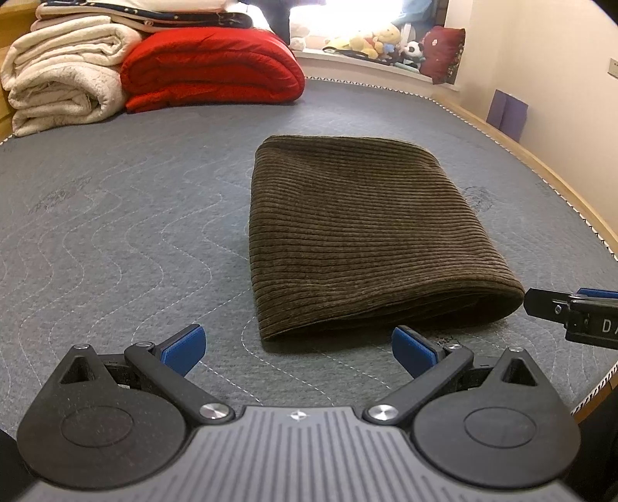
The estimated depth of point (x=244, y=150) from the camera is 17.2 inches.
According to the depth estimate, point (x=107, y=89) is 23.4 inches from the camera.
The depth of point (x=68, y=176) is 13.6 inches.
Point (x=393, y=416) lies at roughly 2.4 inches from the camera.
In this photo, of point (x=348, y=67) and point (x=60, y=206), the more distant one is point (x=348, y=67).
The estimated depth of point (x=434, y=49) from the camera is 46.7 inches.
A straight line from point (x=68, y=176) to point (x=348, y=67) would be 52.9 inches long.
